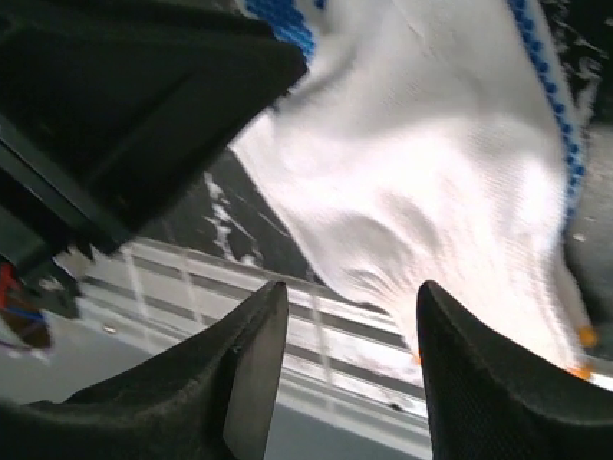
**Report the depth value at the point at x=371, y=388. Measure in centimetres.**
29.7 centimetres

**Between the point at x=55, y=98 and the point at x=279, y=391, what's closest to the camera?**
The point at x=55, y=98

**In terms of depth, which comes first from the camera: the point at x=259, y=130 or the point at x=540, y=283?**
The point at x=540, y=283

